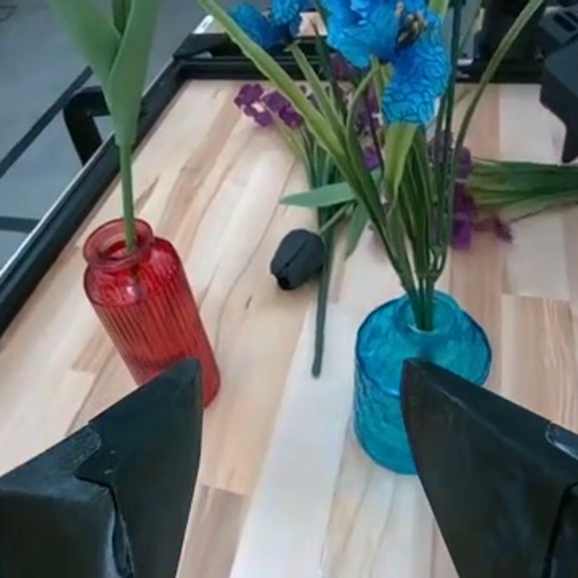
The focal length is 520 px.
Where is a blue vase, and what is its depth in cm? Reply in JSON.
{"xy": [453, 345], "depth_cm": 23.5}
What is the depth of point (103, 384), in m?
0.361
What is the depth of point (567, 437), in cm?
7.0
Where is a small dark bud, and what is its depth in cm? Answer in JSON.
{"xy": [297, 264], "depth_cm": 38.0}
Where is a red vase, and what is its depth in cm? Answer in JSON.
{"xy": [137, 281], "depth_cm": 25.9}
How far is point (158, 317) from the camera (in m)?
0.267
